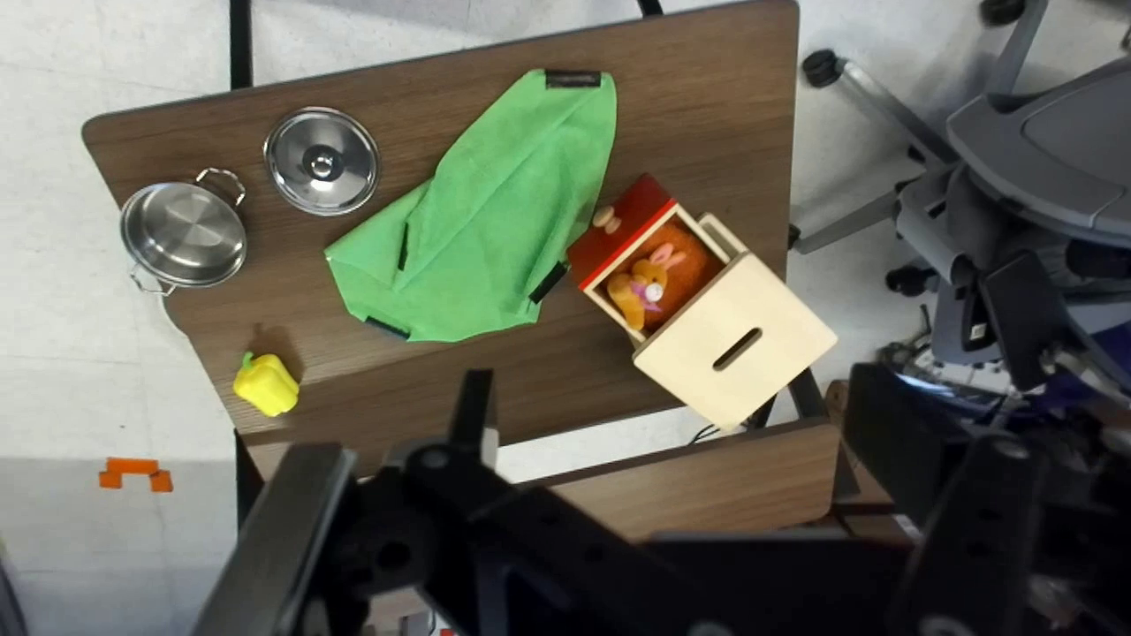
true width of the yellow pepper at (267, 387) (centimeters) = 6.7
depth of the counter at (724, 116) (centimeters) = 61.0
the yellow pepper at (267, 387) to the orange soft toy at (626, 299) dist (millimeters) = 372
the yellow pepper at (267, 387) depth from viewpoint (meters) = 0.647
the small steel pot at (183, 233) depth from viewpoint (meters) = 0.591
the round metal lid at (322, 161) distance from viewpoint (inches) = 22.8
